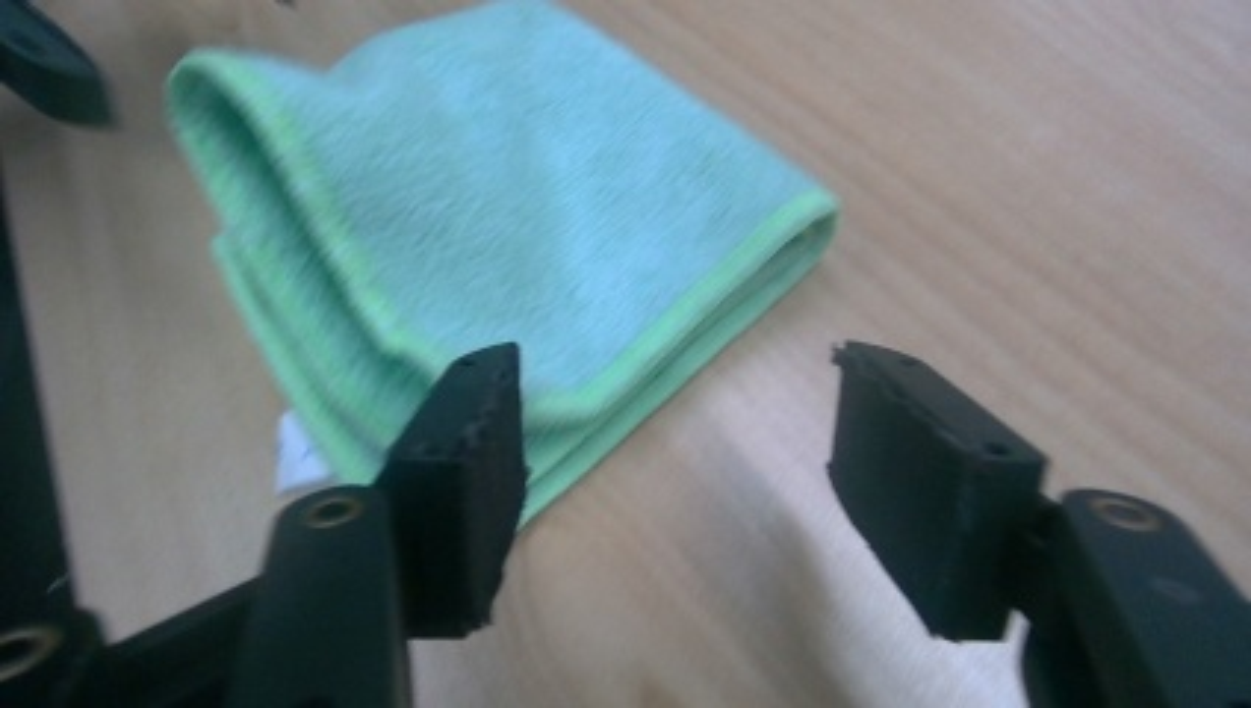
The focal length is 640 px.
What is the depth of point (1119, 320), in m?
0.147
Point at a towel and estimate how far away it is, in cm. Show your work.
Position in the image: (479, 190)
Edges: (271, 368), (621, 51)
Span in the image = √((621 − 271)² + (368 − 51)²) = 472 px
True span ≈ 12.5 cm
Distance from the camera = focal length × true span ÷ span in the image = 640 × 12.5 ÷ 472 = 16.9 cm
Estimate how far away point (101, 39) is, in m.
0.275
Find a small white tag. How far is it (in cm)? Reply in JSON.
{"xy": [302, 467], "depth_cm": 15.9}
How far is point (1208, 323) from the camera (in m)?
0.144
